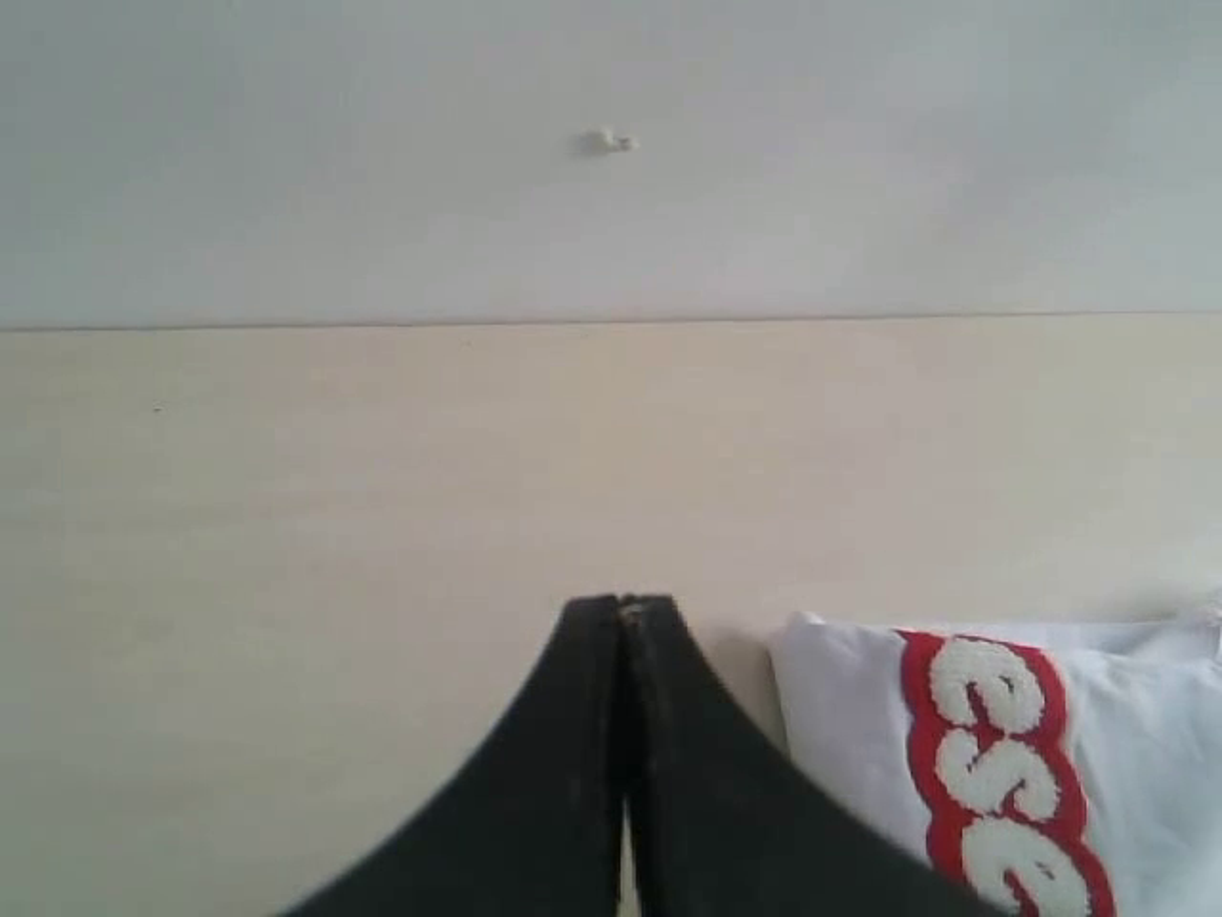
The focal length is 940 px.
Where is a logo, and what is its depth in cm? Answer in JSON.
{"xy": [995, 778], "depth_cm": 37.1}
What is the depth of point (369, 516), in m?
0.416
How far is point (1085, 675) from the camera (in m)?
0.400
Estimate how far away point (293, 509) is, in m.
0.410
